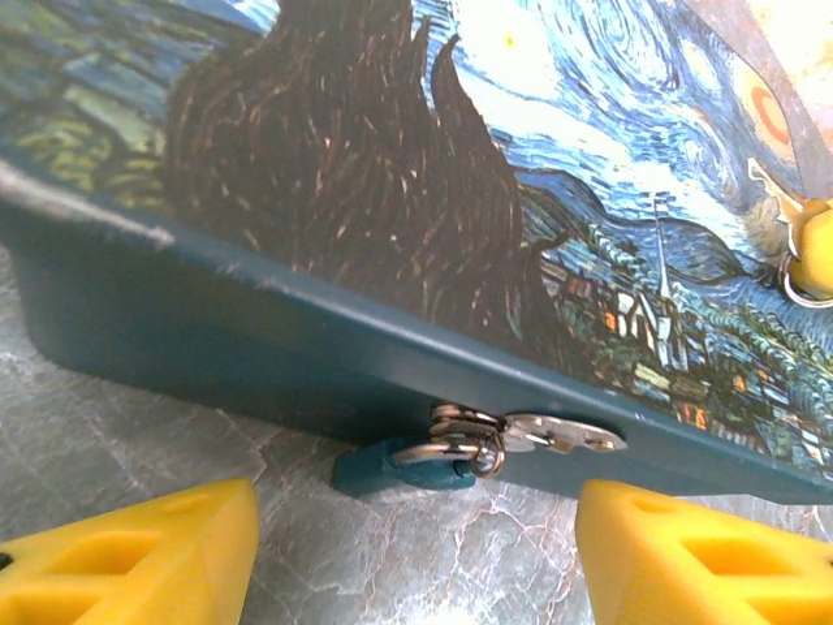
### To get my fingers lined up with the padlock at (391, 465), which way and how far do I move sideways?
left by 0.5 cm

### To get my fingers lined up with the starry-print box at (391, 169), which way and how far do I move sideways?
left by 0.4 cm

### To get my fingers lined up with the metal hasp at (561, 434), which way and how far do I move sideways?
right by 2.3 cm

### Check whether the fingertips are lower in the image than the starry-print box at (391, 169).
yes

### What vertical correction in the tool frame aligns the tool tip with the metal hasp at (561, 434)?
up by 2.0 cm

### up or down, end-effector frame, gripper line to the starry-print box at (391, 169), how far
up by 6.0 cm

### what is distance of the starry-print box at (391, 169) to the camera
6.5 cm

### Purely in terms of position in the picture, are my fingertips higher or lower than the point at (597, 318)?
lower

